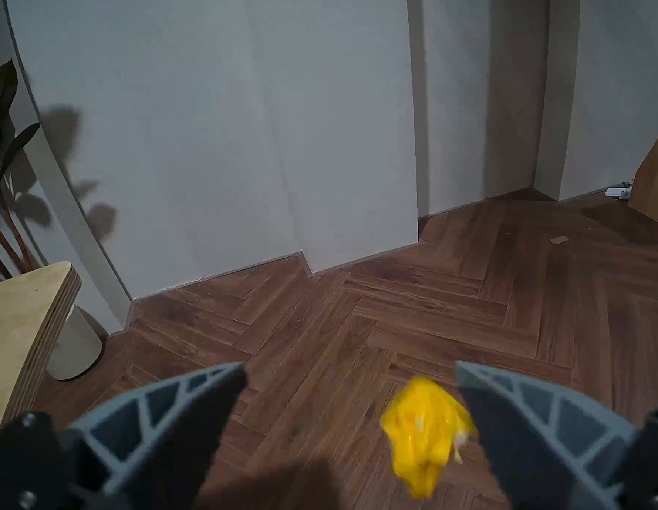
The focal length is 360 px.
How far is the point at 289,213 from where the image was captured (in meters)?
1.555

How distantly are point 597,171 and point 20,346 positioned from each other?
2.178 metres

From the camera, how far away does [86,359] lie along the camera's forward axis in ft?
4.021

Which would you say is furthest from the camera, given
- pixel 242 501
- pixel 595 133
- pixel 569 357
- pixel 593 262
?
pixel 595 133

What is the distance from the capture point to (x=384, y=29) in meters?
1.121

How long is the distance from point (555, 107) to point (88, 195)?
201.7 centimetres

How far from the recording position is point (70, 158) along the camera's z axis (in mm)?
1235

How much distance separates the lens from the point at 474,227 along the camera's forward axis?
158.8 centimetres

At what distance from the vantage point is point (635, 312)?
1009mm

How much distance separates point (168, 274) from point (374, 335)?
0.952 metres

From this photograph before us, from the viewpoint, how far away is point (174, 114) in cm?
126.2

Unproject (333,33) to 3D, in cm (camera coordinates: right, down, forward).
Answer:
(0.7, -69.6, 109.4)

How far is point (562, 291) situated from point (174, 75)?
153.4 cm

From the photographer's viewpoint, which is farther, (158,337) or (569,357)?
(158,337)

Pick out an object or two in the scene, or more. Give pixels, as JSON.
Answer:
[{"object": "yellow wad", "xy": [426, 435]}]

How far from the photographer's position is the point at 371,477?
2.566 ft

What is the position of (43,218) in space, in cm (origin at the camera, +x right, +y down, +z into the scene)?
(-96.0, -12.7, 113.0)

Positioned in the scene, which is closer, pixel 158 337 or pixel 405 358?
pixel 405 358
